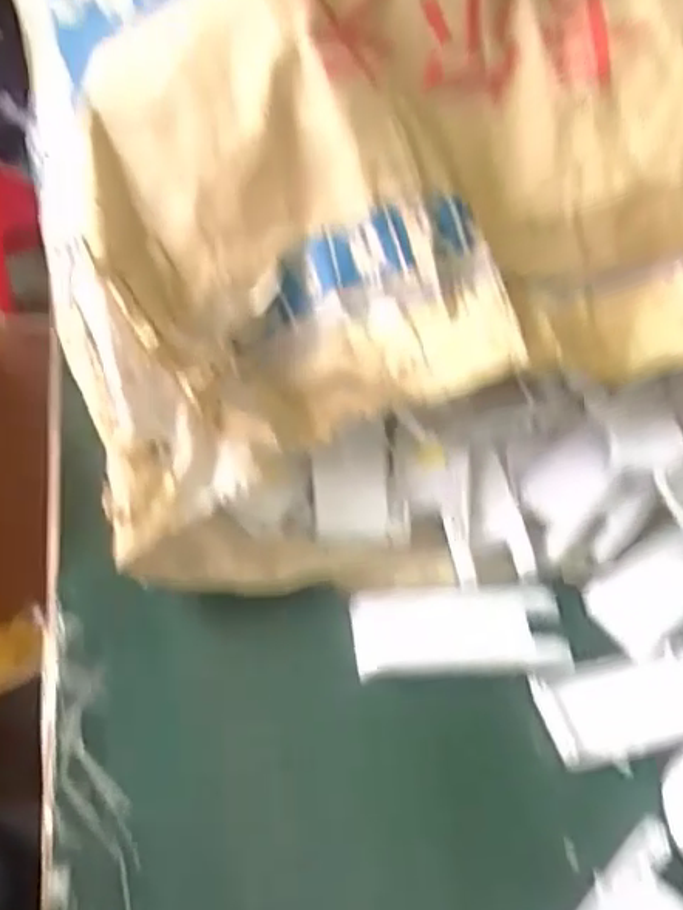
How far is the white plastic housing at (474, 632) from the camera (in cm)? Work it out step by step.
Edges: (351, 635), (561, 628)
Real size ≈ 10.1 cm
Size in the image = sqrt((561 - 351)^2 + (635 - 628)^2) = 210 px
Focal length ≈ 880 px
Depth = focal length * real size / size in the image = 880 * 10.1 / 210 = 42.3 cm
